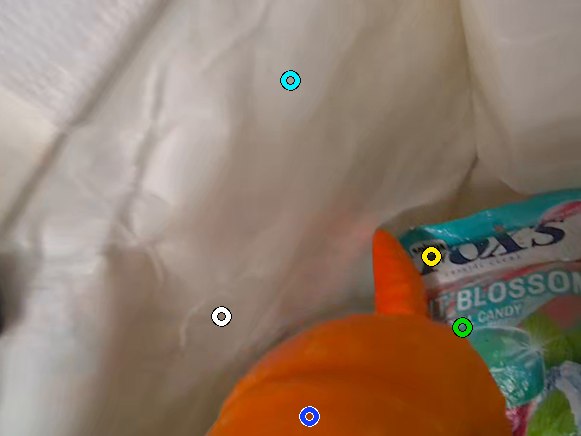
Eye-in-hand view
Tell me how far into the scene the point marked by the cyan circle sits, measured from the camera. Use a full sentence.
The estimated depth of the point marked by the cyan circle from the camera is 0.122 metres.
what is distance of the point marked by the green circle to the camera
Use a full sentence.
Along the camera's viewing axis, the point marked by the green circle is 0.212 metres out.
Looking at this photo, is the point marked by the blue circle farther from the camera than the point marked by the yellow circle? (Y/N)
N.
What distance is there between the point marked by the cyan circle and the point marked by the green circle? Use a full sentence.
From the point marked by the cyan circle to the point marked by the green circle it is 0.142 metres.
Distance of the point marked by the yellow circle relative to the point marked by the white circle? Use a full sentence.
Taking depth into account, the point marked by the white circle and the point marked by the yellow circle are 0.110 metres apart.
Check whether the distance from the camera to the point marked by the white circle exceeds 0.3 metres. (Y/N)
N.
